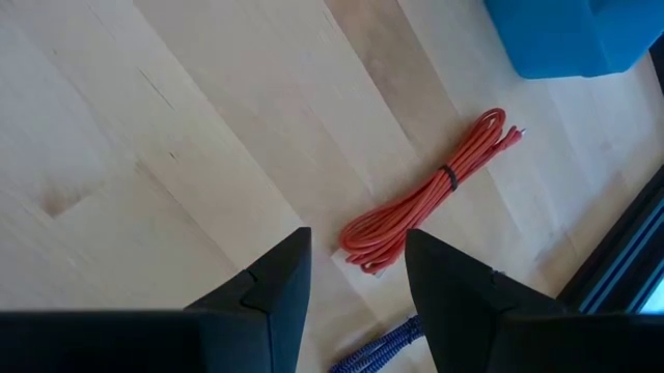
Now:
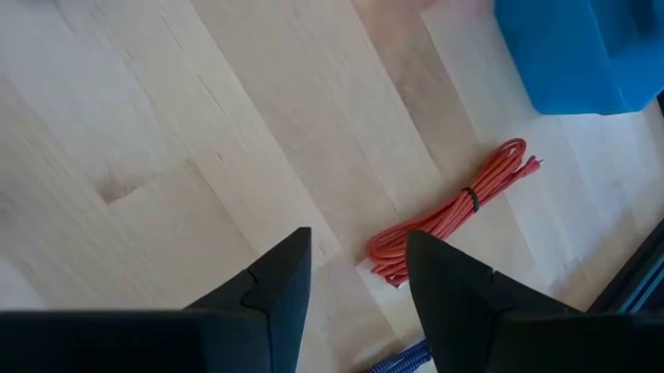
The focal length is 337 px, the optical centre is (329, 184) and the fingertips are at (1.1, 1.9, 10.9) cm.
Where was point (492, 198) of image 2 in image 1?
[471, 174]
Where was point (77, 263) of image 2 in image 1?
[26, 282]
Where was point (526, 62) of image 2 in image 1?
[506, 23]
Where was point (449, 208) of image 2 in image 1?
[426, 189]
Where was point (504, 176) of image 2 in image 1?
[484, 149]
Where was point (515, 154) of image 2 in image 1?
[494, 126]
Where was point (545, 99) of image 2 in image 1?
[528, 63]
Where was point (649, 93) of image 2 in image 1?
[637, 50]
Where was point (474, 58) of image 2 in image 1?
[449, 22]
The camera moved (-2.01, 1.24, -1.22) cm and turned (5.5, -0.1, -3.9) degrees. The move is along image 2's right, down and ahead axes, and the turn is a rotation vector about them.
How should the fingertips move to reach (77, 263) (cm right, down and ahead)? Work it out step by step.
Match in image 1: (26, 282)
Lens distortion: small
With the camera's turn undone = (26, 282) rotated by (-5.5, 0.1, 3.9) degrees = (11, 296)
Parallax in x = 11 - 77 = -66 px
Pixels from centre = 11 - 329 = -318 px
Depth = (focal length * move right - pixels from centre * move ahead) / parallax = (337 * (-2.01) - (-318) * (-1.22)) / (-66) = (-677.37 - 387.96) / (-66) = -1065.33 / (-66) = 16.1 cm
Right of the camera: about -12.2 cm
Down from the camera: about 3.8 cm
From the fingertips = (right, down, depth) - fingertips = (-12.2, 3.8, 16.1) - (1.1, 1.9, 10.9) = (-13.3, 1.9, 5.2) cm
Is that point where the fingertips would close? no
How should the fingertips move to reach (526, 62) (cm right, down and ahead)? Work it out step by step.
Match in image 1: (506, 23)
Lens distortion: small
With the camera's turn undone = (506, 23) rotated by (-5.5, 0.1, 3.9) degrees = (509, 73)
Parallax in x = 509 - 526 = -17 px
Pixels from centre = 509 - 329 = 180 px
Depth = (focal length * move right - pixels from centre * move ahead) / parallax = (337 * (-2.01) - 180 * (-1.22)) / (-17) = (-677.37 - (-219.6)) / (-17) = -457.77 / (-17) = 26.9 cm
Right of the camera: about 15.9 cm
Down from the camera: about -9.9 cm
From the fingertips = (right, down, depth) - fingertips = (15.9, -9.9, 26.9) - (1.1, 1.9, 10.9) = (14.8, -11.8, 16.0) cm
Is that point where the fingertips would close? no
